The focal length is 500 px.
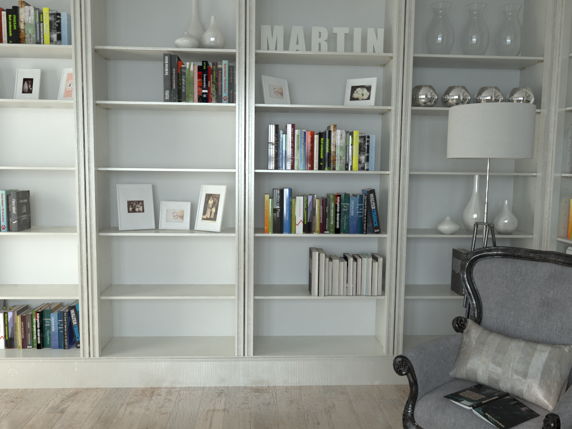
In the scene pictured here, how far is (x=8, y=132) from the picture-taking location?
11.0ft

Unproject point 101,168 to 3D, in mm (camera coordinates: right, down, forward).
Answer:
(-1144, -285, 3068)

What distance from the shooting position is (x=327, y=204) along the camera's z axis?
126 inches

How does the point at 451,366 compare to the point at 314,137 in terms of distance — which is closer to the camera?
the point at 451,366

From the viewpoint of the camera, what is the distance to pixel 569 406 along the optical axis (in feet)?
5.79

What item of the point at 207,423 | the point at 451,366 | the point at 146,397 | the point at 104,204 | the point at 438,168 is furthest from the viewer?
the point at 438,168

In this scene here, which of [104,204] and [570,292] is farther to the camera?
[104,204]

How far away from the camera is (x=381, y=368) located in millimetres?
3229

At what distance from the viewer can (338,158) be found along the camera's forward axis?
318 cm

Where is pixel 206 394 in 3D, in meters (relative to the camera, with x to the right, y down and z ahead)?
(-0.49, 1.12, 3.07)

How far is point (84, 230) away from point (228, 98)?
47.5 inches

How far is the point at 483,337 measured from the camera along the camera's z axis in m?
2.30

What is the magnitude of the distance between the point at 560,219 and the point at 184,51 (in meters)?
2.60

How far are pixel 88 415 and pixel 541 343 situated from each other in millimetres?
2387

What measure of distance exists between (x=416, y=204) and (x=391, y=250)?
0.54 m

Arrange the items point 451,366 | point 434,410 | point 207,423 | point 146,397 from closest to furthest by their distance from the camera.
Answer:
point 434,410 < point 451,366 < point 207,423 < point 146,397

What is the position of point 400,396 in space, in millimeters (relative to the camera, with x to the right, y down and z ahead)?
(710, 1131, 3080)

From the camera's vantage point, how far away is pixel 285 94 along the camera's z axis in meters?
3.23

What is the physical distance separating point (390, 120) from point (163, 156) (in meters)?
1.54

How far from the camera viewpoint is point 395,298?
3.22m

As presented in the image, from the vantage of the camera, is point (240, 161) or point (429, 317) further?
point (429, 317)

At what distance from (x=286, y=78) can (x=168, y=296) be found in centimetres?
166

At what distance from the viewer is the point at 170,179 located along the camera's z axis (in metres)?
3.42
